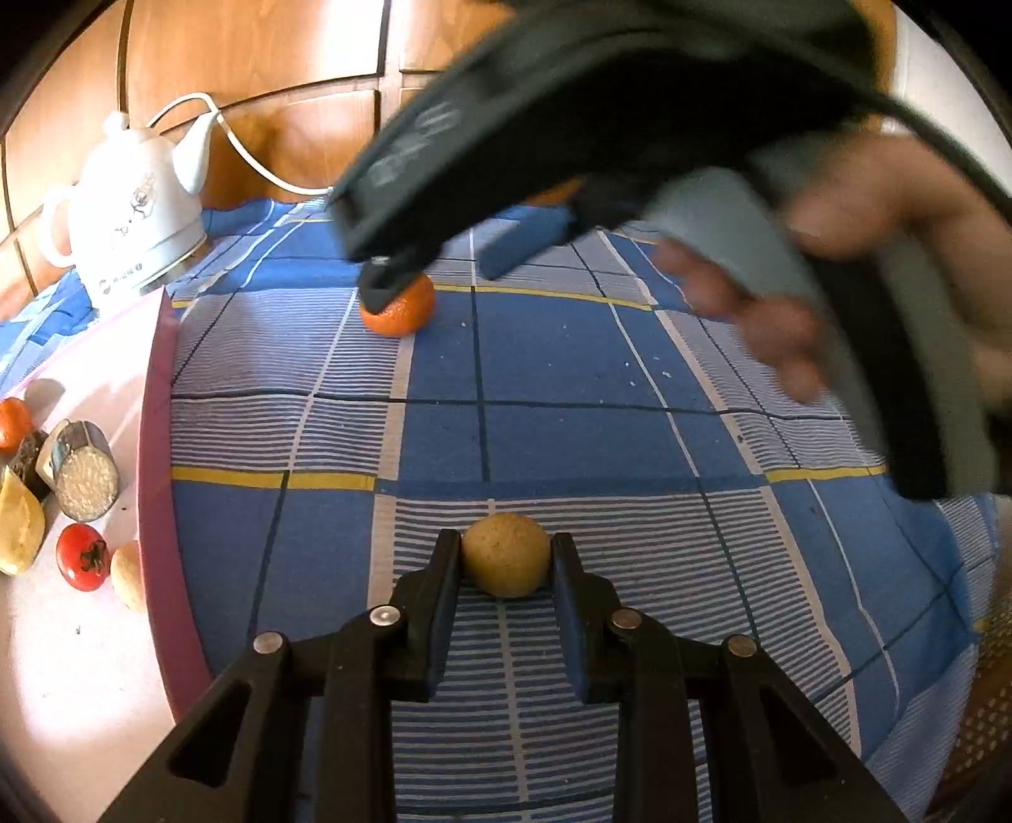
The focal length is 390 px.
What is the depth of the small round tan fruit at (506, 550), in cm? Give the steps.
Actual span ≈ 2.6 cm
Endpoints: (506, 512), (506, 599)
Span in pixels = 599 - 512 = 87 px
Distance from the camera = focal length · actual span / span in pixels = 390 · 2.6 / 87 = 11.7 cm
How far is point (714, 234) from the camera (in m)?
0.070
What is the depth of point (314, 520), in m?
0.123
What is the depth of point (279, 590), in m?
0.103
